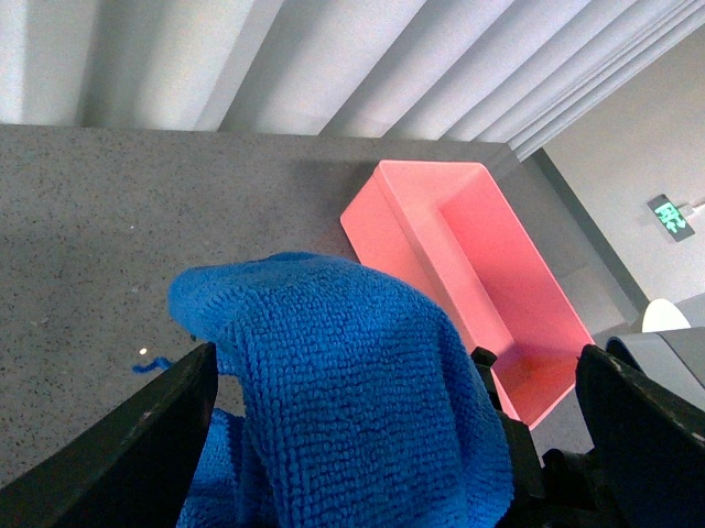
Tell me how far into the scene the bin located at (502,275) sits, measured from the camera. In millimetres, please. Roughly is fine. It may not be in the frame, in which case answer 'not visible'.
655

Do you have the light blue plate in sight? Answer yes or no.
No

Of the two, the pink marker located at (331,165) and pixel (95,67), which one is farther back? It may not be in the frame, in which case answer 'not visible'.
not visible

